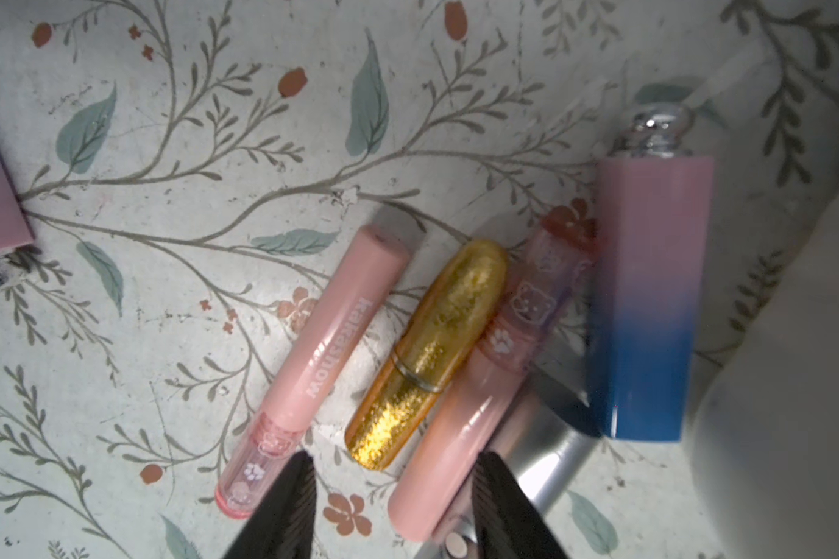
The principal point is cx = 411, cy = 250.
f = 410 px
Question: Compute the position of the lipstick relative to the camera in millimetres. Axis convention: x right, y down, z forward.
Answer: (8, 30, 118)

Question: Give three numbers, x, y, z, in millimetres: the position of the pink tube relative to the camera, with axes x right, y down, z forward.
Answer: (-20, 27, 124)

